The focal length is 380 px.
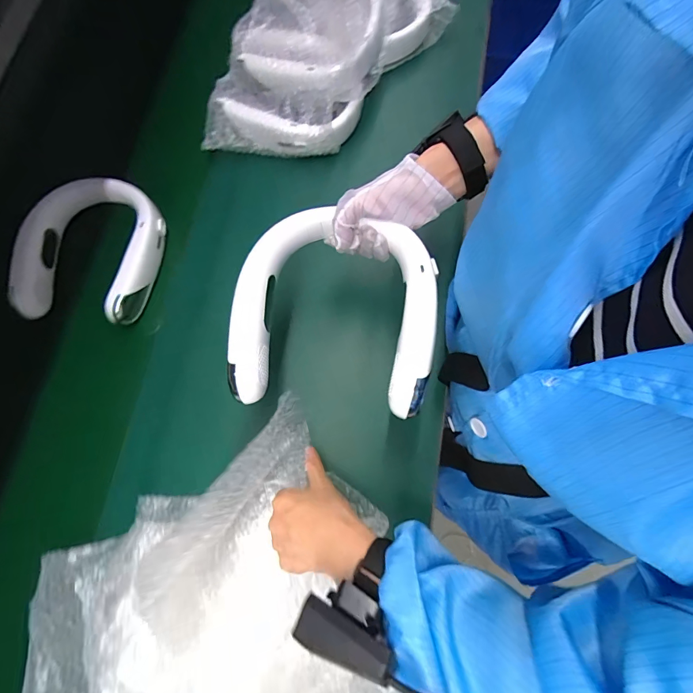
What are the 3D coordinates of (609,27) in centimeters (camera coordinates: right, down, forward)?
(12.2, -14.8, 17.4)

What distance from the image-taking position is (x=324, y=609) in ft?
0.870

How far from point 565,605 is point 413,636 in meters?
0.096

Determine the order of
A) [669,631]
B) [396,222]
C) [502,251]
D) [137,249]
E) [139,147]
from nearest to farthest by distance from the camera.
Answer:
1. [669,631]
2. [502,251]
3. [396,222]
4. [137,249]
5. [139,147]

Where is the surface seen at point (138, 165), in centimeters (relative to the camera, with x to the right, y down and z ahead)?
(-47.1, -40.9, 85.0)

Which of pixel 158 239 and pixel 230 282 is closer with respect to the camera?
pixel 158 239

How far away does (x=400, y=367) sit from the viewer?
0.326m

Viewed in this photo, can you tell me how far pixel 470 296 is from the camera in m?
0.292

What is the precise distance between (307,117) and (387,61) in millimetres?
185

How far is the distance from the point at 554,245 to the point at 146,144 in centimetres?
91.3

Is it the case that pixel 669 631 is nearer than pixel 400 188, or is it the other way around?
pixel 669 631

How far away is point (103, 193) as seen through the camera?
534 millimetres

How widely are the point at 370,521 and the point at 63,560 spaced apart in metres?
0.349

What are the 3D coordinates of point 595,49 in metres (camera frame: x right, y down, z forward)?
(0.121, -0.144, 0.182)

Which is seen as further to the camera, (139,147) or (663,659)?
(139,147)

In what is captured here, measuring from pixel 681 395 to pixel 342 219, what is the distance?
0.299 metres

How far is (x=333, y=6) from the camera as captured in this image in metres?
0.536

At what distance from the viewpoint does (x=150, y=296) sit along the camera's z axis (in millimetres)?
508

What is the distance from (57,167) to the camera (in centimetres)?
78.7

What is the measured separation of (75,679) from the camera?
0.401m

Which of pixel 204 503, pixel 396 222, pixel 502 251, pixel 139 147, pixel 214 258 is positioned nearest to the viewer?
pixel 502 251

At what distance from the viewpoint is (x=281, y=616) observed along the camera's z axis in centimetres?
37.4

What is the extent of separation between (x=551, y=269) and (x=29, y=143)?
952 mm
